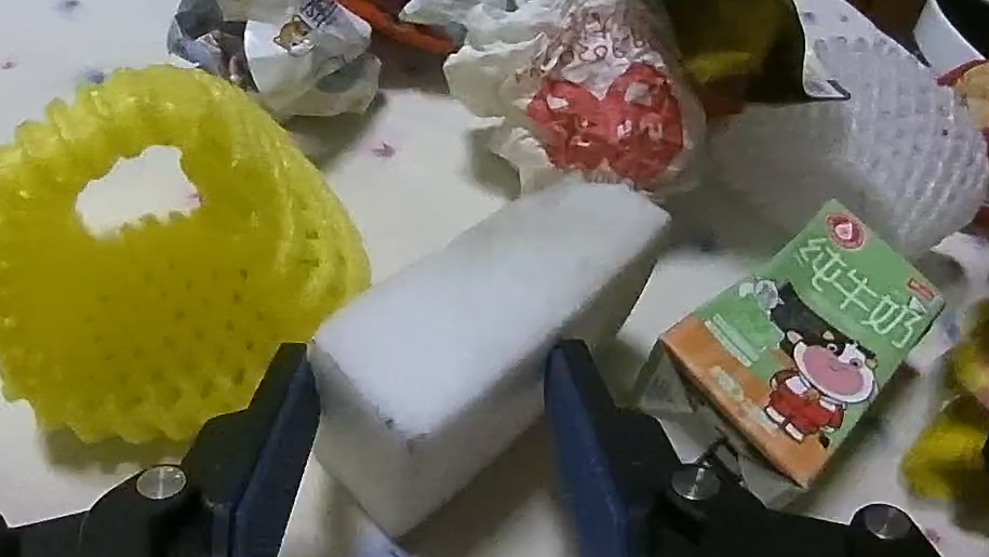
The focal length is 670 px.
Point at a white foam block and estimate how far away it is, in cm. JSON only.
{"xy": [481, 334], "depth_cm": 11.2}
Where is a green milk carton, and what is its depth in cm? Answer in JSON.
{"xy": [805, 345], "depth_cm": 13.5}
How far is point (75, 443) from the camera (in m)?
0.13
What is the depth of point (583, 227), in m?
0.13
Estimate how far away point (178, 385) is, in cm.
13.1
